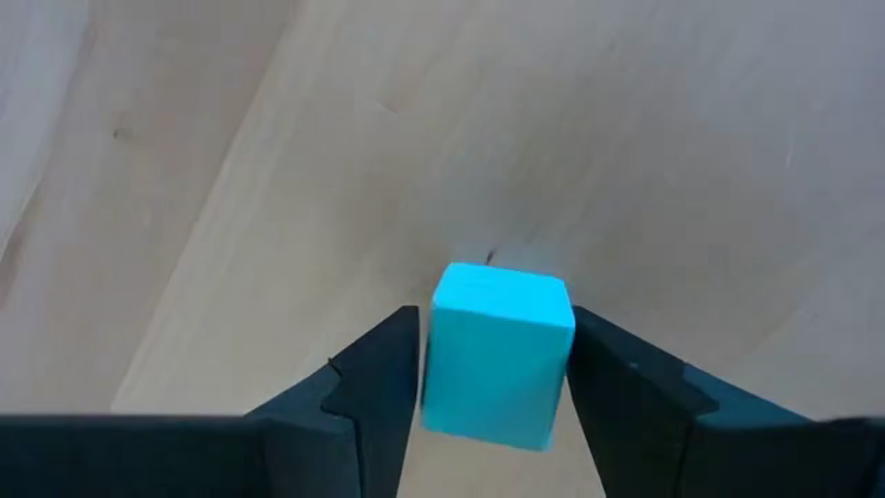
Distance from the claw tips to the teal block located at x=494, y=352 is estimated at 0.7 in.
